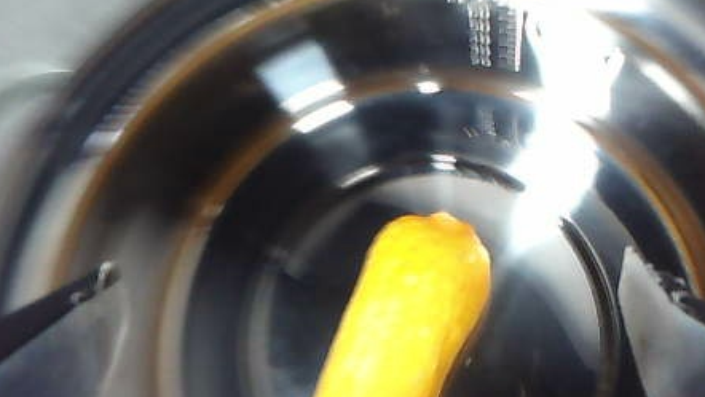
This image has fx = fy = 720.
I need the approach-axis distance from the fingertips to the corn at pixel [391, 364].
approximately 5.7 cm
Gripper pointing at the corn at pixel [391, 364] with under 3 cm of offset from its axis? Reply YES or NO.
NO
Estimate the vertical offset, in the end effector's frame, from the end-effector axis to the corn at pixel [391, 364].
6.3 cm down
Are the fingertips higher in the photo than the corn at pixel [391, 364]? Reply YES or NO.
YES
